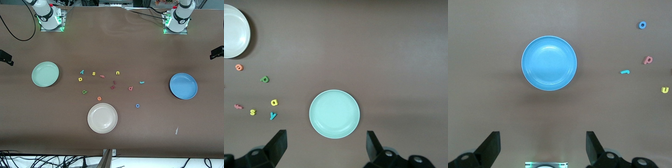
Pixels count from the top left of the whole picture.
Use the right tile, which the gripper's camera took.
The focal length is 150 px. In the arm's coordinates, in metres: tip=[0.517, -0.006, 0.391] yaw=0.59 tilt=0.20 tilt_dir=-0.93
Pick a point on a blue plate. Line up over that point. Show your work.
Blue plate: at (548, 62)
Spot straight below the gripper: (548, 65)
Gap right in the image ≈ 0.000 m
Gap up in the image ≈ 0.009 m
Image right, in the arm's axes = (cos(yaw), sin(yaw)) = (cos(0.59), sin(0.59)) = (0.831, 0.556)
Image up, in the arm's axes = (-sin(yaw), cos(yaw)) = (-0.556, 0.831)
Move = gap right × image right + gap up × image up = 0.000 × (0.831, 0.556) + 0.009 × (-0.556, 0.831) = (-0.005, 0.007) m
Target = tip + move = (0.517, -0.006) + (-0.005, 0.007) = (0.512, 0.001) m
Length of the move = √((-0.005)² + 0.007²) = 0.009 m
Lined up already (within 0.02 m)? 0.009 < 0.02, so yes
